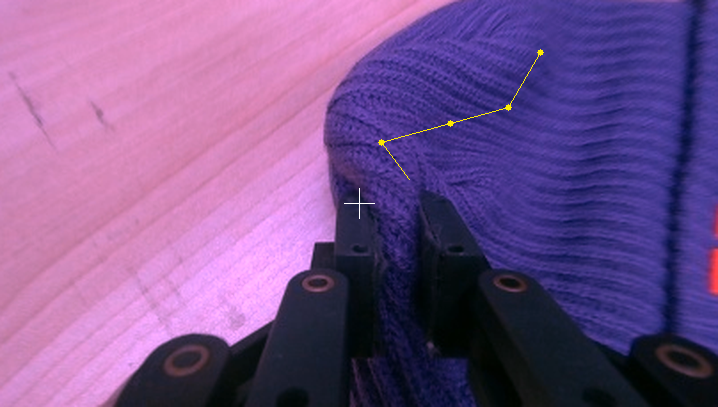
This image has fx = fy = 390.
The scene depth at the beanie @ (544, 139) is 0.17 metres.
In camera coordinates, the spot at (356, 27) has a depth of 0.17 metres.
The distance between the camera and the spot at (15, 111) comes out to 0.15 metres.
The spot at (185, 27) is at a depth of 0.17 metres.
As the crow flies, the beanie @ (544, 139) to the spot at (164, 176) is 0.16 metres.
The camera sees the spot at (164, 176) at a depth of 0.15 metres.
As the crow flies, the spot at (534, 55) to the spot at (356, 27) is 0.08 metres.
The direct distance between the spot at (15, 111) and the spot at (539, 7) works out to 0.22 metres.
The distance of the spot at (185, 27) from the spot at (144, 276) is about 0.11 metres.
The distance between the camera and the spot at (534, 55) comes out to 0.16 metres.
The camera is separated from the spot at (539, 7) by 0.17 metres.
